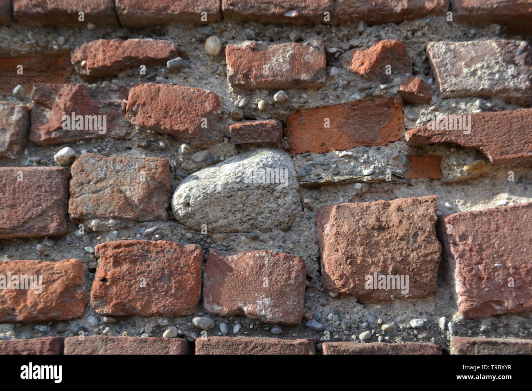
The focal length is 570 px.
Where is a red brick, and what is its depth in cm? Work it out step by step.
Pixel: (379, 247)
Edges: (320, 249), (440, 246)
Size in the image = √((440 - 320)² + (249 - 246)²) = 120 px
Actual size ≈ 13.0 cm
Depth = focal length · actual size / size in the image = 570 · 13.0 / 120 = 61.8 cm
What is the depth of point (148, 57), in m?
0.673
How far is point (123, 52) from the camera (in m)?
0.673
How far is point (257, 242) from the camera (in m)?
0.638
